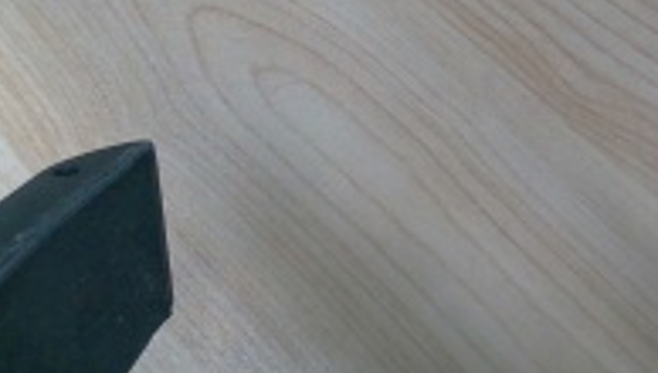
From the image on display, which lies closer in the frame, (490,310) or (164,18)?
(490,310)

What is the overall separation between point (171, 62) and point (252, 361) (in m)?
0.107

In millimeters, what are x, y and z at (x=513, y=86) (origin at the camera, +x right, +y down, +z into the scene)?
(70, -37, 269)

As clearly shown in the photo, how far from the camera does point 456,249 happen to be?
0.224 m

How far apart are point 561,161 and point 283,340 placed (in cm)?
11.5

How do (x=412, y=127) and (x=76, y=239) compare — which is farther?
(x=412, y=127)

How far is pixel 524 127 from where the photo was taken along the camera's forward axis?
0.846 ft

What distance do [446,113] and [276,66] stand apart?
0.061 meters

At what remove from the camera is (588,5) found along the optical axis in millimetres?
306

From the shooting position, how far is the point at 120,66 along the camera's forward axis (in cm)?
25.0

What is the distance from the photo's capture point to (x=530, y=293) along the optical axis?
21.8 cm

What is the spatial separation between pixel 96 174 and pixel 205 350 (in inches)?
4.78

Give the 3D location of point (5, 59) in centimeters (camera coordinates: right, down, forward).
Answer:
(-9.9, -4.0, 24.5)

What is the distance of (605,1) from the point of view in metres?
0.308

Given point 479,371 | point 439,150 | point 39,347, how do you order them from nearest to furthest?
point 39,347 → point 479,371 → point 439,150

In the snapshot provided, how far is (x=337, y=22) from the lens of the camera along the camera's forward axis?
276 millimetres

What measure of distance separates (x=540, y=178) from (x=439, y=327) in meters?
0.069

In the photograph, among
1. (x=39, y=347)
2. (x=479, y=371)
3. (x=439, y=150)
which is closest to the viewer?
(x=39, y=347)

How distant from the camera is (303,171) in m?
0.235

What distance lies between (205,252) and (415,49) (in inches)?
4.43

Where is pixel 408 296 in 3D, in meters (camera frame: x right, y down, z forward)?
(0.023, 0.031, 0.213)

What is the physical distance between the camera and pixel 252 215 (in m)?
0.223
